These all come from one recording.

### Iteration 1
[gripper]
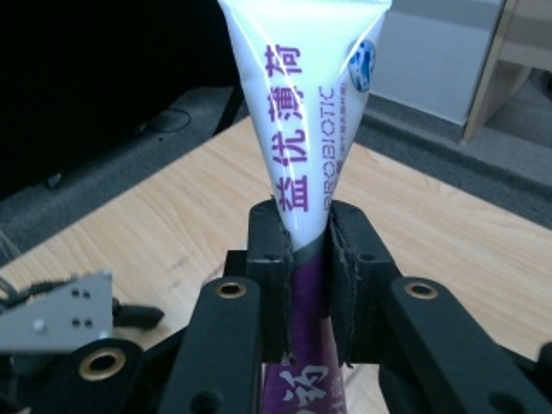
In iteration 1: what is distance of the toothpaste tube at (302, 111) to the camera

8.0 cm.

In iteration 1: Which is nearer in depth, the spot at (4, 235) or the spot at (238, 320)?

The spot at (238, 320).


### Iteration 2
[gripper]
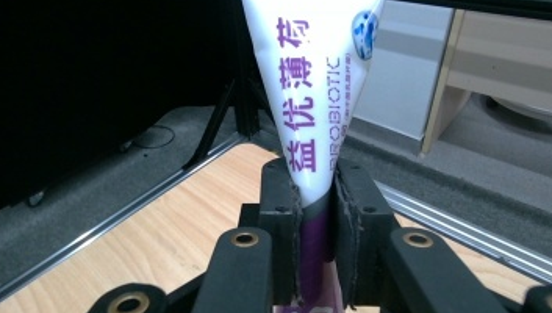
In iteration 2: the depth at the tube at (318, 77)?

7.9 cm.

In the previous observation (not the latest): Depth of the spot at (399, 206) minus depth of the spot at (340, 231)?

33.7 cm.

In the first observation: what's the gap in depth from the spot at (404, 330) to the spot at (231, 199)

39.2 cm.

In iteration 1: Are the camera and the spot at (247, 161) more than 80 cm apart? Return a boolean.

False

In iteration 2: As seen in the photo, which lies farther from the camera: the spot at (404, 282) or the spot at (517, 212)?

The spot at (517, 212).

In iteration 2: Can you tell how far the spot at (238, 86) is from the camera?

142.3 cm.

